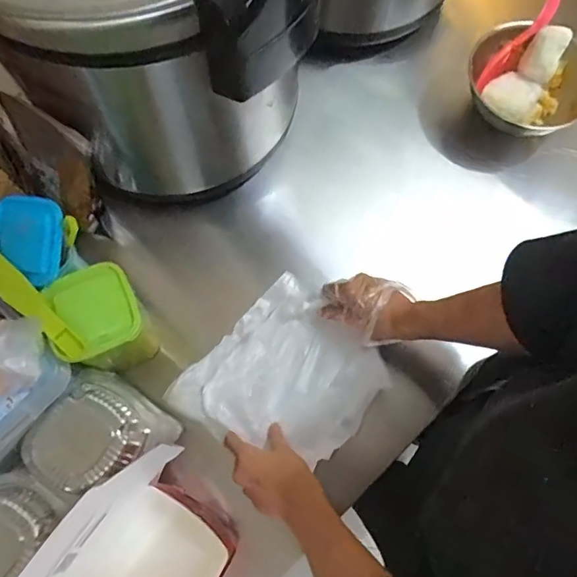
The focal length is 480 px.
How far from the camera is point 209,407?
0.63m

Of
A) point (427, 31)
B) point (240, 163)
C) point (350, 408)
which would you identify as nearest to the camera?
point (350, 408)

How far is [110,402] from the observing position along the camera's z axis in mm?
551

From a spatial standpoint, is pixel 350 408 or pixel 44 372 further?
pixel 350 408

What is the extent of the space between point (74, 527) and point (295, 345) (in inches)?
13.20

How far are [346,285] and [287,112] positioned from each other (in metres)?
0.29

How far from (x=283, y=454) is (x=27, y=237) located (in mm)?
384

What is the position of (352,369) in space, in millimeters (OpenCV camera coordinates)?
(89, 112, 670)

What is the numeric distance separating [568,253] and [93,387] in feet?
1.69

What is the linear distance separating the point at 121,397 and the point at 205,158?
14.17 inches

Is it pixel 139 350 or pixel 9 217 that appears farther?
pixel 139 350

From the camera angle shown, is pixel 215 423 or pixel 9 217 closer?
pixel 9 217

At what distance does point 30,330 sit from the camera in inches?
19.41

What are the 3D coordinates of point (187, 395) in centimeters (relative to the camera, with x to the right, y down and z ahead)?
(-13.0, 13.8, 62.4)

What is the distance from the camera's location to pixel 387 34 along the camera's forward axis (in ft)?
2.64

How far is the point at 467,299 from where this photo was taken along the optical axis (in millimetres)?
538

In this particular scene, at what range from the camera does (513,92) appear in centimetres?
74.8

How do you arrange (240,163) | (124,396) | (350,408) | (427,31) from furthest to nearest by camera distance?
(427,31) → (240,163) → (350,408) → (124,396)

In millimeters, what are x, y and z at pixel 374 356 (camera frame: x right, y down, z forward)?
(119, 94, 670)

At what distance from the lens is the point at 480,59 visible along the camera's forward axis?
774 millimetres

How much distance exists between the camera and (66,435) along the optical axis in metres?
0.53

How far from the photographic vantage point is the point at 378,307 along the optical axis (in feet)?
2.00
